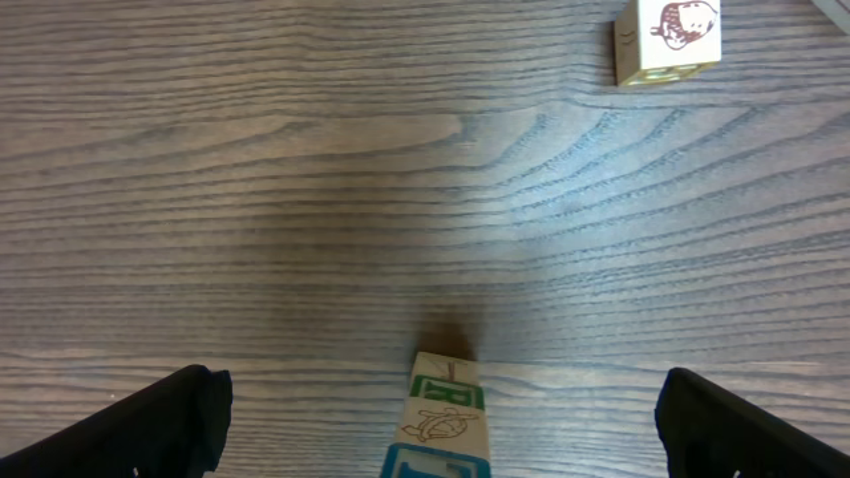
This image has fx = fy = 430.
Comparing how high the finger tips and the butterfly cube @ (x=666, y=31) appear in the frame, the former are lower.
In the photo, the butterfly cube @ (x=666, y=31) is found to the right of the gripper.
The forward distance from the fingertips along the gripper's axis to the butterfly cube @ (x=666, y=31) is 11.5 cm.
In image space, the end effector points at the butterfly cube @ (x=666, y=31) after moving up.
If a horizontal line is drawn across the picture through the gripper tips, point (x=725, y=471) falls below it.
